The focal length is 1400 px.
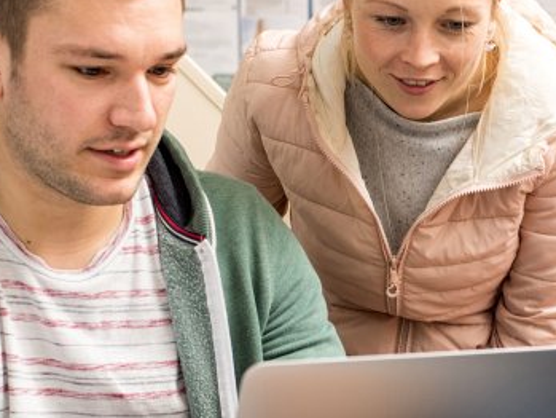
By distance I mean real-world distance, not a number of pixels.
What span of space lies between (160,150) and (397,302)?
461 mm

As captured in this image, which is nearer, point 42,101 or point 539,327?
point 42,101

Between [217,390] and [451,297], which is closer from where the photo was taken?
[217,390]

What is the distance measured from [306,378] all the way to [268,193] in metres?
1.08

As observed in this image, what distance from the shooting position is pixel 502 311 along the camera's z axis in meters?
2.04

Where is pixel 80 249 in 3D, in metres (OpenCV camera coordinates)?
(-0.22, 0.05, 1.57)

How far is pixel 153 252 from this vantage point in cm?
160

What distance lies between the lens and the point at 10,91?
5.10ft

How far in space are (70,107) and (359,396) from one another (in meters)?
0.62

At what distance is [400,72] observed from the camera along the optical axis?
1.82m

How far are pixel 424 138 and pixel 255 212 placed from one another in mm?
356

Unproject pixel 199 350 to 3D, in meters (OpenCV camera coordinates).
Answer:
(-0.08, 0.15, 1.53)

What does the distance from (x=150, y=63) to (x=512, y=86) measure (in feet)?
1.90

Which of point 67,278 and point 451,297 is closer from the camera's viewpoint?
point 67,278

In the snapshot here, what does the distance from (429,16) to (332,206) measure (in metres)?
0.32

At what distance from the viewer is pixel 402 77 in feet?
5.99

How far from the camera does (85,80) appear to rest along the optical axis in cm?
151

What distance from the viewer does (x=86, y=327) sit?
1.53 meters

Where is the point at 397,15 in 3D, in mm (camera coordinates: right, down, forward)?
(152, -247, 1783)

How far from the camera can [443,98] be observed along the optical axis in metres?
1.87

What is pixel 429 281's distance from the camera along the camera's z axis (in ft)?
6.35
